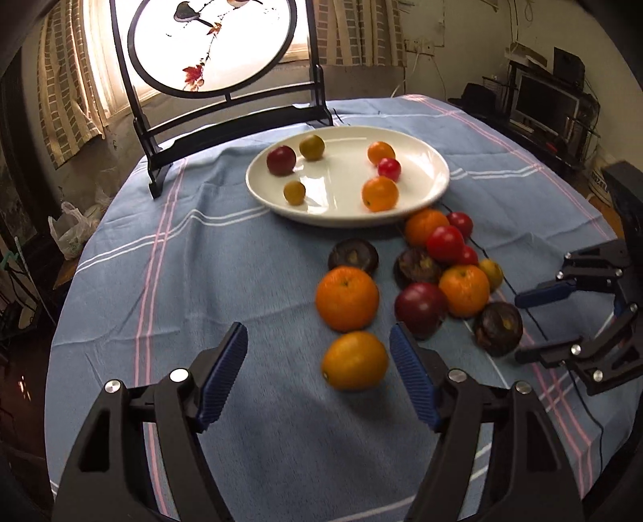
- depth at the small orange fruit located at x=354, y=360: 0.131 meters
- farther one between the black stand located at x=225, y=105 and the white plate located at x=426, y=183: The black stand
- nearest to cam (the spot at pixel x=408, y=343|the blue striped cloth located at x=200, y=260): The spot at pixel x=408, y=343
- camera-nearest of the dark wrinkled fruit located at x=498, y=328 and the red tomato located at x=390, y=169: The dark wrinkled fruit
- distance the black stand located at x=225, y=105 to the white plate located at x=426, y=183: 0.361 meters
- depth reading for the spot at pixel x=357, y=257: 0.199 meters
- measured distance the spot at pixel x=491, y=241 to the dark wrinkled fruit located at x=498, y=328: 0.122 meters
